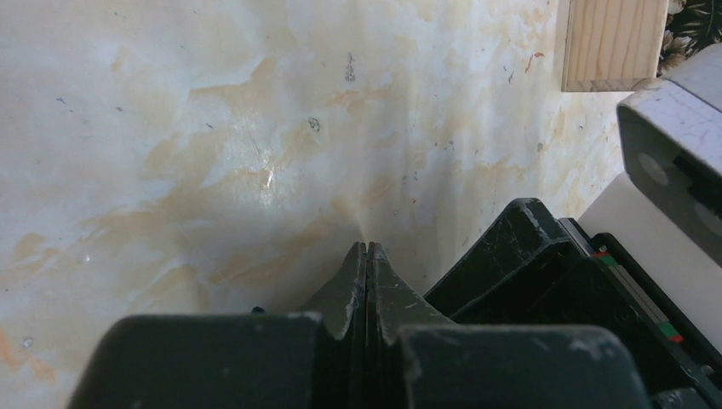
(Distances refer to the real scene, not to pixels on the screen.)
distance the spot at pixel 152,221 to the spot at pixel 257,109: 4.7 cm.
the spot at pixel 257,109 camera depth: 11.9 cm.
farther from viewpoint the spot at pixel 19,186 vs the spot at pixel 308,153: The spot at pixel 308,153.
